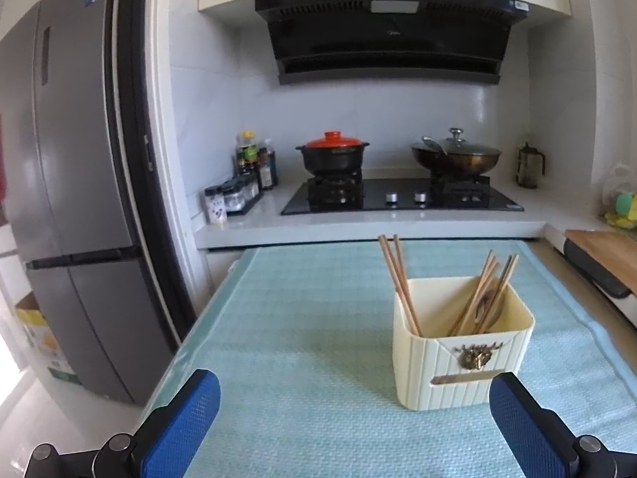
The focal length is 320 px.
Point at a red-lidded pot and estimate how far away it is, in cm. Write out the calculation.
Pixel: (330, 155)
Edge pixels: (302, 154), (363, 151)
Apparent size = √((363 − 302)² + (154 − 151)²) = 61 px
Real size ≈ 20.2 cm
Distance = focal length × real size ÷ apparent size = 320 × 20.2 ÷ 61 = 106.0 cm
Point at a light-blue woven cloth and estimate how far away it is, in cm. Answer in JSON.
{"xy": [310, 465], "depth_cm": 32.9}
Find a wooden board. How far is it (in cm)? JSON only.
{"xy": [615, 252], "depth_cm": 57.7}
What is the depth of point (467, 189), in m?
1.006
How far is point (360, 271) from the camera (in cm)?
73.1
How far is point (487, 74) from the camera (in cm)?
101.4
